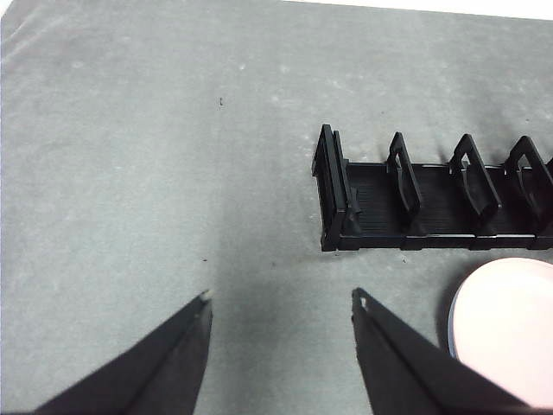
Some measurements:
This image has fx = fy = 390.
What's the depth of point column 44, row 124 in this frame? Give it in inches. 19.7 inches
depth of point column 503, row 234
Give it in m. 0.436 meters
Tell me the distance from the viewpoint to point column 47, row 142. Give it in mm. 485 millimeters
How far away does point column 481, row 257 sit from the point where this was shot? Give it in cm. 44.5 centimeters
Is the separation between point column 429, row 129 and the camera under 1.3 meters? Yes
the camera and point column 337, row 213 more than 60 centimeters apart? No
